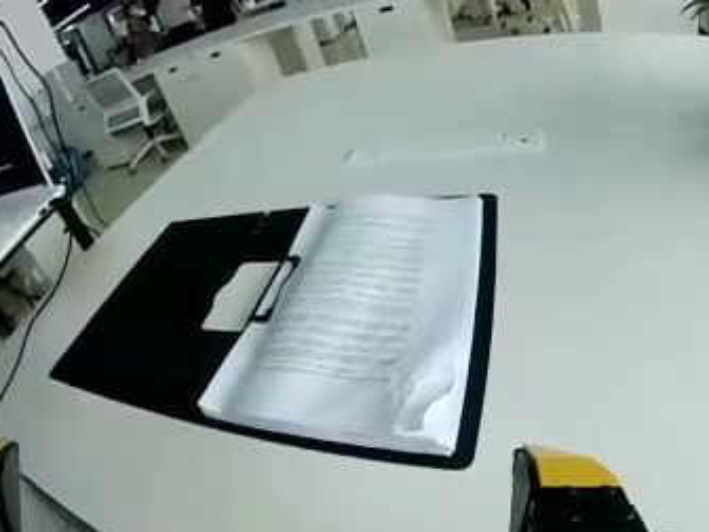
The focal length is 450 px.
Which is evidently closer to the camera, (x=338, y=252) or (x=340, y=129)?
(x=338, y=252)

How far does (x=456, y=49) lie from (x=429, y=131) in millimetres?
480

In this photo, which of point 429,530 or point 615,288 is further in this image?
point 615,288

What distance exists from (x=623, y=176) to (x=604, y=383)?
29.0cm

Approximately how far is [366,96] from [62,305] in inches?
27.81

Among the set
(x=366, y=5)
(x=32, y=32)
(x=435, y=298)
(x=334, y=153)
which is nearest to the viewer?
(x=435, y=298)

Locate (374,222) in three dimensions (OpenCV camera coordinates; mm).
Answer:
(23, -48, 494)

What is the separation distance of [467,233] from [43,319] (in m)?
0.612

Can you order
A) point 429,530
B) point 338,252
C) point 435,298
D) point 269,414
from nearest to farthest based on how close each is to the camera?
point 429,530, point 269,414, point 435,298, point 338,252

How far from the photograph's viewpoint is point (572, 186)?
47.3 cm

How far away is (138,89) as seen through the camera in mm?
3017

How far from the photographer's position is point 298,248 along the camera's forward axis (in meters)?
0.501

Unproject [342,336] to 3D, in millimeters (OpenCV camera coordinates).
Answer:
(-9, 60, 379)

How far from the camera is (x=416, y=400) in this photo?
30.8 cm

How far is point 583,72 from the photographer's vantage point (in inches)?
28.29

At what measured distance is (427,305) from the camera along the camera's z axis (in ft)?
1.265

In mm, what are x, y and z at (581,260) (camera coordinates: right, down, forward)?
(218, -4, 386)

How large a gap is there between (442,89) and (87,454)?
2.674 feet

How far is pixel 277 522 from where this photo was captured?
270mm

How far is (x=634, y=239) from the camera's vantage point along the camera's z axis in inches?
15.09

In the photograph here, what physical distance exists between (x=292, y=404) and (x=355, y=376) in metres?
0.054

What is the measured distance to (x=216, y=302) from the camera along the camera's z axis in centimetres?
47.8

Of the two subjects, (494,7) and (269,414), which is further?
(494,7)
